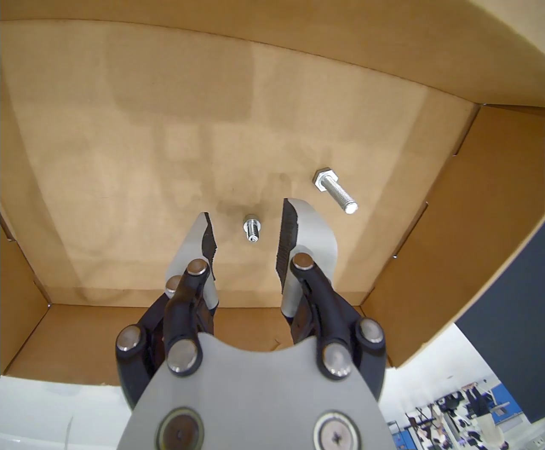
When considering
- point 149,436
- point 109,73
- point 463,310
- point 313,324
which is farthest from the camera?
point 463,310

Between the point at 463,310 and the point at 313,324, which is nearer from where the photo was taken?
the point at 313,324

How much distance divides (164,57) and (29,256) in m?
0.174

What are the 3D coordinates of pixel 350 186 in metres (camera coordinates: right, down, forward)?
(0.062, -0.023, 0.139)

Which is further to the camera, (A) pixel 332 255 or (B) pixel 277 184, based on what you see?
(B) pixel 277 184

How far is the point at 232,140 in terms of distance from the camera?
0.116 meters

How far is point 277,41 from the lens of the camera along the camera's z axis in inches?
3.48

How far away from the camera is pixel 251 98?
0.346ft

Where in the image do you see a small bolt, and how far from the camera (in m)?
[251, 229], 0.136 m

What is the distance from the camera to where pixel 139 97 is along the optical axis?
3.96 inches

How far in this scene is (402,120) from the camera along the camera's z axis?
11.7 cm

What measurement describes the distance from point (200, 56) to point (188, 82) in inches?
0.52

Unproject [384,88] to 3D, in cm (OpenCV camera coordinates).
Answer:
(6.9, -7.2, 10.7)

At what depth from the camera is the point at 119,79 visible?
0.313ft

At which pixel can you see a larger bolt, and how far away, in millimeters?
[335,189], 115 millimeters

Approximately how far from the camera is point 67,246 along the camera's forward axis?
0.475 ft

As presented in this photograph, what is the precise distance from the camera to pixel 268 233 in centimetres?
15.5

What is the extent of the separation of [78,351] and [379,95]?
266mm

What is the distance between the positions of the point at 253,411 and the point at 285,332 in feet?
0.492
